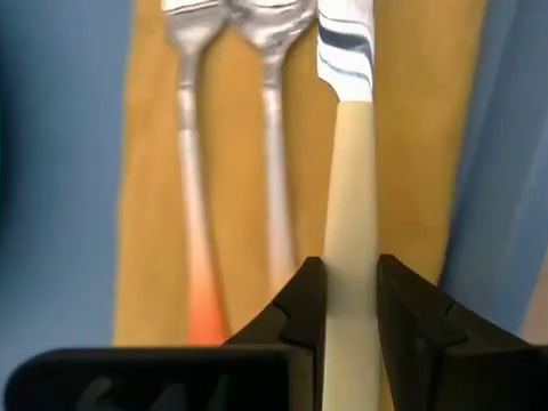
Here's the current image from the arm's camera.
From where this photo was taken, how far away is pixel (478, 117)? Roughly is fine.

approximately 0.11 m

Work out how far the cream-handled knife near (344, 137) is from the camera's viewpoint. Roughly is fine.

approximately 0.11 m

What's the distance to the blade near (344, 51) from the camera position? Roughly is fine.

approximately 0.11 m

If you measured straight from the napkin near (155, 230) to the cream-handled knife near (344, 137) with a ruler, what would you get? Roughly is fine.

approximately 0.08 m

